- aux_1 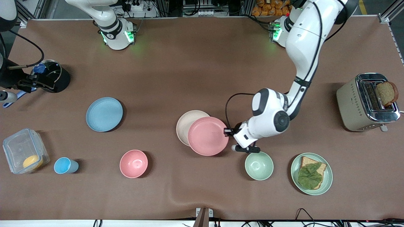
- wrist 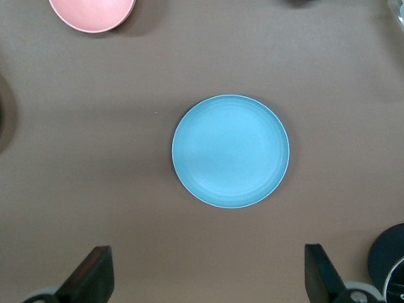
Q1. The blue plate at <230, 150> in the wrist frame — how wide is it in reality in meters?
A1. 0.203 m

